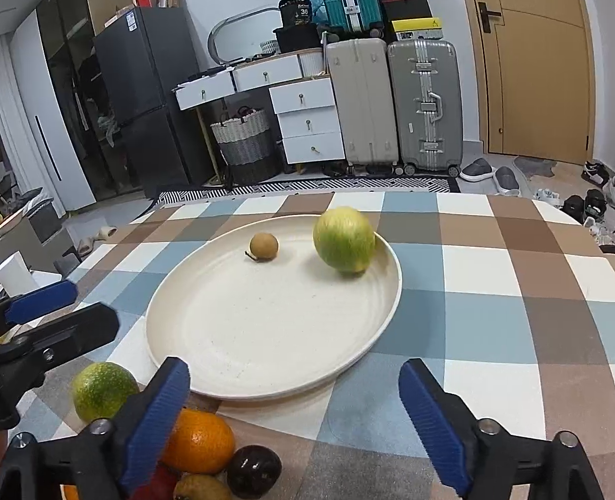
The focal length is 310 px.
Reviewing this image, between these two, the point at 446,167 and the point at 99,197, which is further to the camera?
the point at 99,197

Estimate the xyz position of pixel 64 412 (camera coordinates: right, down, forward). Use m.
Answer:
(-0.215, 0.137, 0.180)

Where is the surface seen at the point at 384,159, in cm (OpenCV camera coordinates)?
(45.2, -53.7, 173.5)

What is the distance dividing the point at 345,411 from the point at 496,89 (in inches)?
92.33

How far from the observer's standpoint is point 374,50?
136.8 cm

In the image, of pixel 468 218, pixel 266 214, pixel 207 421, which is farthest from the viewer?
pixel 266 214

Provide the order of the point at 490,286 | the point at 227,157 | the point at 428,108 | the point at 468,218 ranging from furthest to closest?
1. the point at 227,157
2. the point at 428,108
3. the point at 468,218
4. the point at 490,286

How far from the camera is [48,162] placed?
252.1 cm

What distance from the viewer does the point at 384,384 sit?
0.173 meters

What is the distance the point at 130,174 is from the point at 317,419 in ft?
9.333

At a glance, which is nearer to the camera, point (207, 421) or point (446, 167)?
point (207, 421)

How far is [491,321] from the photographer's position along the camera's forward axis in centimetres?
19.5

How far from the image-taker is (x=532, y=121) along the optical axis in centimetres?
168.0

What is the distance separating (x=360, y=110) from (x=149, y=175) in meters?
1.674

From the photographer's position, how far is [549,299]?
0.195 meters

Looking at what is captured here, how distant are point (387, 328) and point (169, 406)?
16.5 cm

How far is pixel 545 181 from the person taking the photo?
1447 mm

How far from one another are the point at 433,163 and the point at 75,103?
119.87 inches

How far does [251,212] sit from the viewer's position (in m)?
0.431

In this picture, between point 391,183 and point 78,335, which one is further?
point 391,183

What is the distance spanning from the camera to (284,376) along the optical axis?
0.626ft

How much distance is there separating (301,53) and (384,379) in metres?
1.793

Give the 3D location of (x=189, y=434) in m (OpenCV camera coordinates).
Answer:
(-0.059, 0.092, 0.128)
